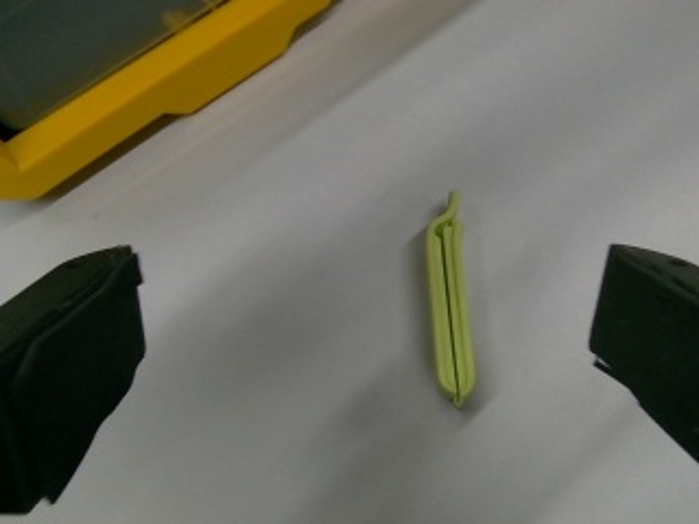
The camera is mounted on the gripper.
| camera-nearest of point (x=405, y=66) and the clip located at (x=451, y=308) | the clip located at (x=451, y=308) |
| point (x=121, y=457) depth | 14.4cm |
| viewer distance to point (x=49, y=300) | 7.2cm |
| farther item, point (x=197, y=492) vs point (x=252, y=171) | point (x=252, y=171) |
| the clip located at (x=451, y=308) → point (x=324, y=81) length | 11.0cm |
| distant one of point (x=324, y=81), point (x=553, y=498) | point (x=324, y=81) |
